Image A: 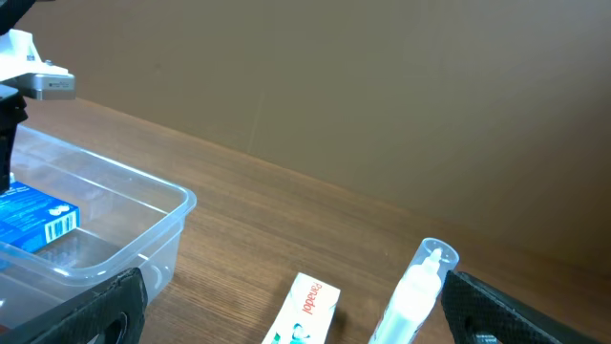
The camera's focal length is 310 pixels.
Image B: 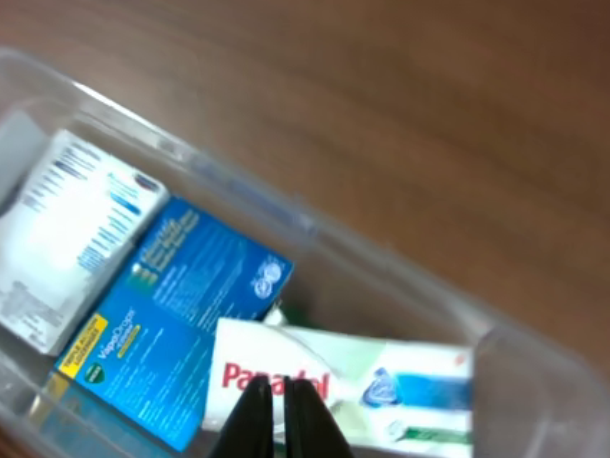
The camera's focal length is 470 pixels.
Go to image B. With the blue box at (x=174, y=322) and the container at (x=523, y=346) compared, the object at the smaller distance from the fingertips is the blue box.
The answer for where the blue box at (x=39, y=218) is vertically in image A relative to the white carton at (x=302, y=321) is up.
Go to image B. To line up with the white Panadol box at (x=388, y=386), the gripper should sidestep right.
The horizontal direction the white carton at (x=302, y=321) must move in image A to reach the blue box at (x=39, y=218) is left.
